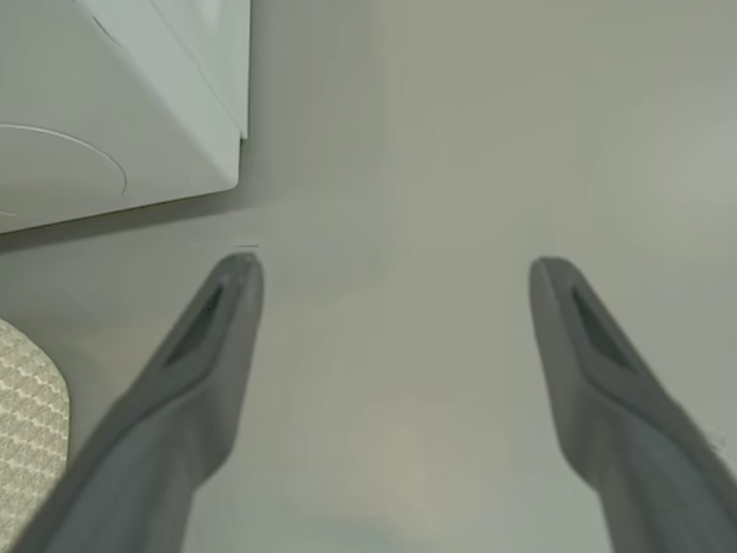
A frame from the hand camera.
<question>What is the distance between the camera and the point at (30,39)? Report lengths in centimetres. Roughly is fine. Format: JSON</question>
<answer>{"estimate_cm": 31}</answer>
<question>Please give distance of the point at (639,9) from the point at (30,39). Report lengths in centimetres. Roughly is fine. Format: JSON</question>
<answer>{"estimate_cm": 40}</answer>
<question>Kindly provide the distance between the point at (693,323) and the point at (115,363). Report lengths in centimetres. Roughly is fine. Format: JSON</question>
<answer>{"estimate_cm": 36}</answer>
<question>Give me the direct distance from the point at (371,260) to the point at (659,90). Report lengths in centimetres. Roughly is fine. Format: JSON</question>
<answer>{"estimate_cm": 22}</answer>
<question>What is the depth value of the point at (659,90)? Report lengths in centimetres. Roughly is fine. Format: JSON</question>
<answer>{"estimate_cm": 45}</answer>
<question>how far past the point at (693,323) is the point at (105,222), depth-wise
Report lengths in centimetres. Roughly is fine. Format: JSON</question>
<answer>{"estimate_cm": 13}</answer>
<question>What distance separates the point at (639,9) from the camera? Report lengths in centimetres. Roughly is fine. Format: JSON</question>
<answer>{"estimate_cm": 49}</answer>
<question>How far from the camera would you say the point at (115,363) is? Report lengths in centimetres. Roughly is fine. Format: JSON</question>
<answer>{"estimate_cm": 45}</answer>
